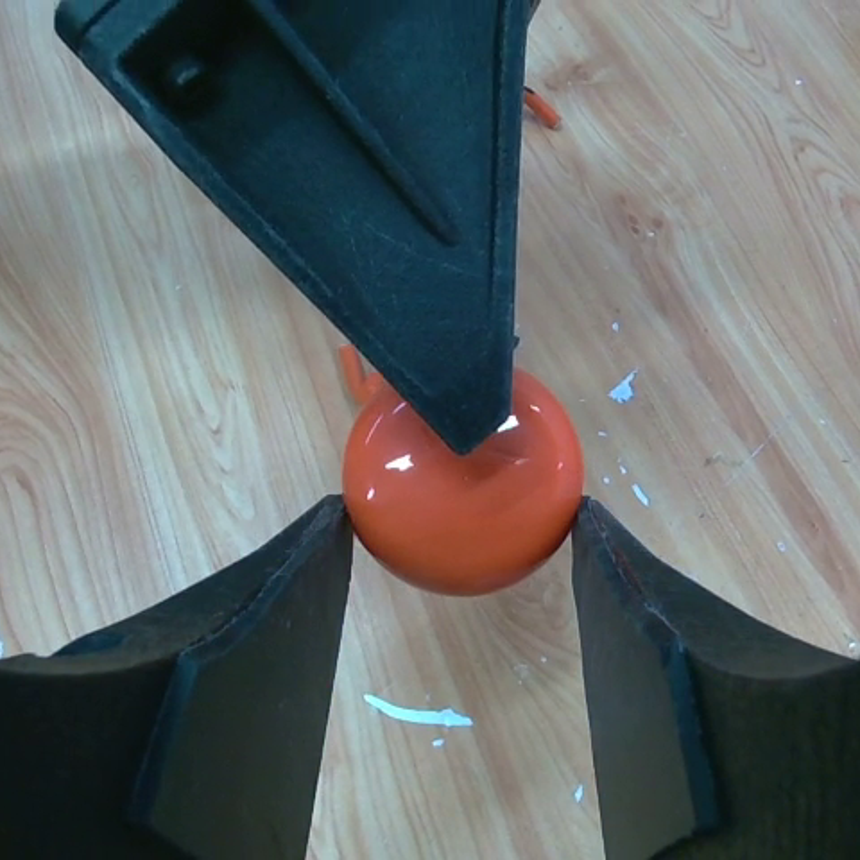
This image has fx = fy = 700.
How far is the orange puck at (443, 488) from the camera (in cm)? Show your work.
Actual span ~ 4.7 cm
Opposite edges: (346, 502), (582, 470)
Span in the image = sqrt((582 - 346)**2 + (502 - 470)**2) = 238 px
Distance from the camera = focal length * actual span / span in the image = 700 * 4.7 / 238 = 13.8 cm
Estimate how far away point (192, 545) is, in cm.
22.9
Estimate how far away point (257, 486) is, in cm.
23.9
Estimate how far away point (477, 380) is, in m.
0.120
